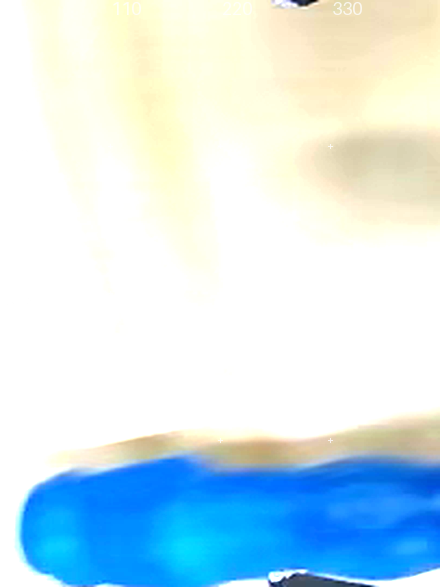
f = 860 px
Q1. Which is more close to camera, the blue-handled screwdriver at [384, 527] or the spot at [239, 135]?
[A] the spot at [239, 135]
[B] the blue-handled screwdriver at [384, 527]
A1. [B]

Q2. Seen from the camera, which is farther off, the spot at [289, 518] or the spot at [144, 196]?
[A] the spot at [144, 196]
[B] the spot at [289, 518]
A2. [A]

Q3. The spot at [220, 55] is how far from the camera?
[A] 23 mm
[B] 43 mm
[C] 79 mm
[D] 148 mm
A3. [D]

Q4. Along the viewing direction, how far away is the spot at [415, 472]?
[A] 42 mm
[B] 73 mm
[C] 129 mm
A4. [C]

